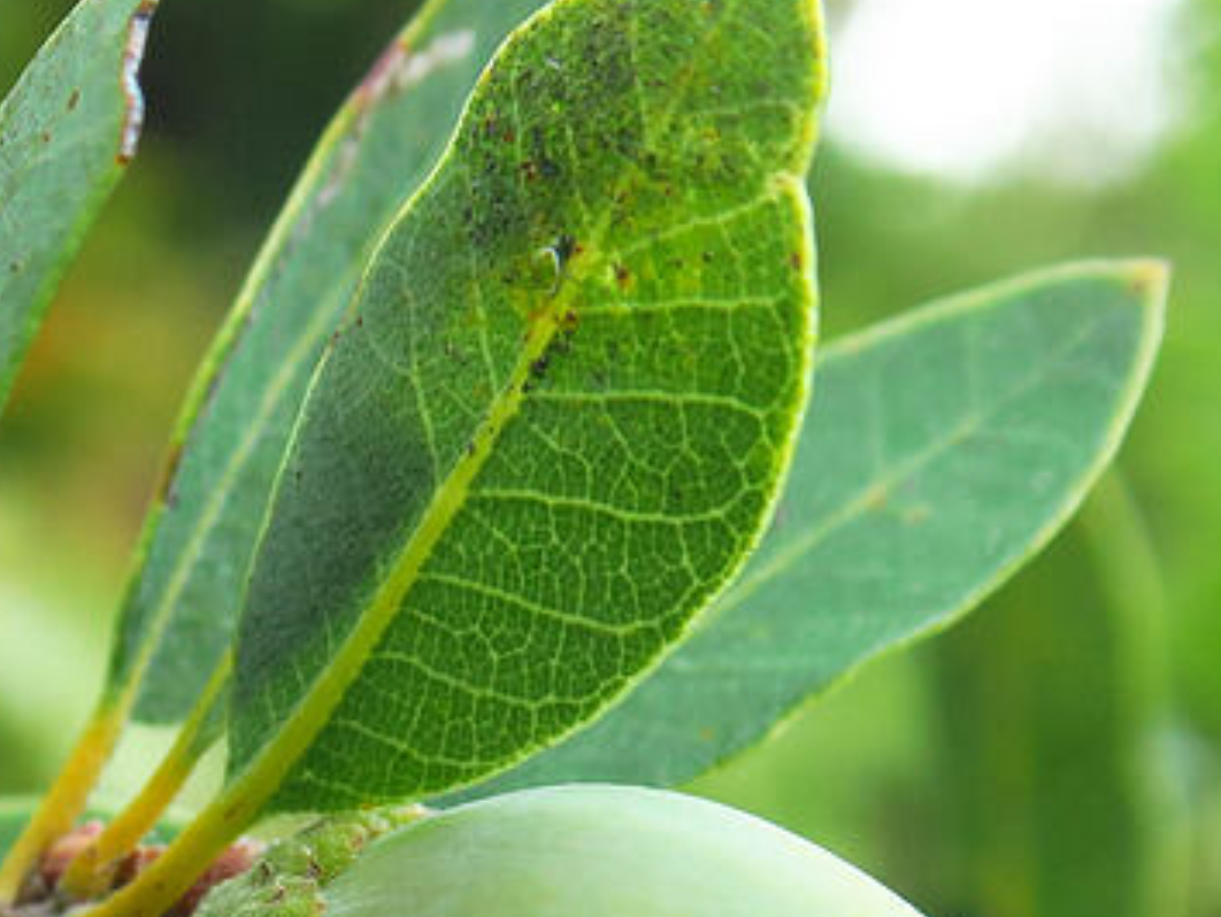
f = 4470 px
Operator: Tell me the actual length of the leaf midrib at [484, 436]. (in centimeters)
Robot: Roughly 2.1 cm.
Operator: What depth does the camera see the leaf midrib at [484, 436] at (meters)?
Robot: Roughly 0.101 m.
